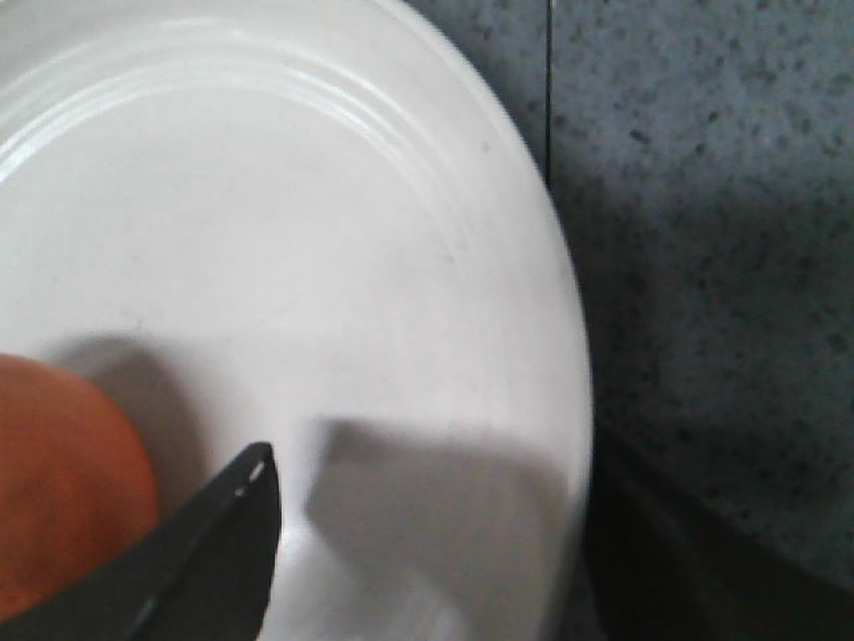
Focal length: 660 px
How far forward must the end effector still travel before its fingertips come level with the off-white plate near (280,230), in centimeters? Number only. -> 4.9
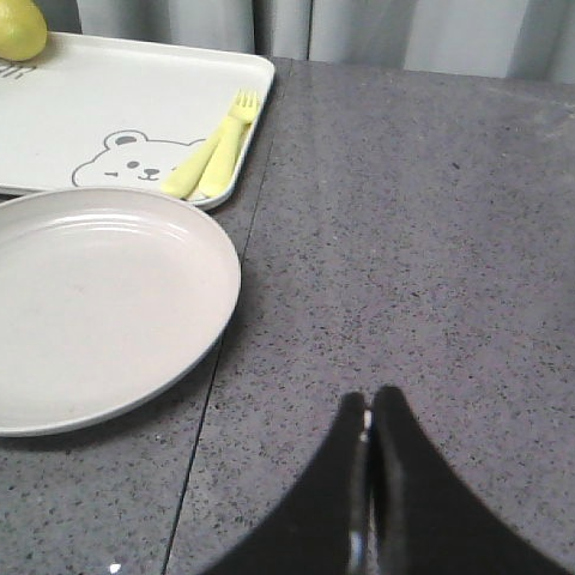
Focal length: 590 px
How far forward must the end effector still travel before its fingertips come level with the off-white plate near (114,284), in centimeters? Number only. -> 26.5
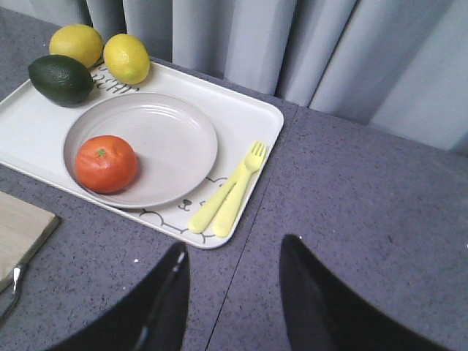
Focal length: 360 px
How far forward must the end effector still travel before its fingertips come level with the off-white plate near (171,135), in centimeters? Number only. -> 40.4
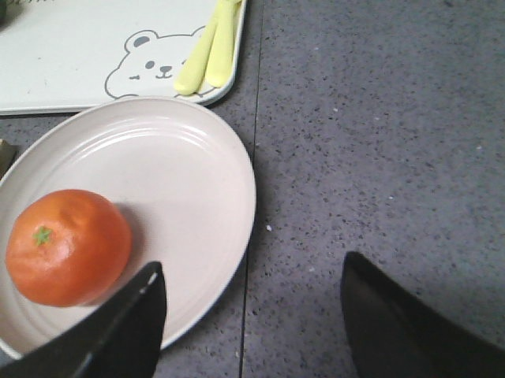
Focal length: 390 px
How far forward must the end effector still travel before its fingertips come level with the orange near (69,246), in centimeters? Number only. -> 9.4
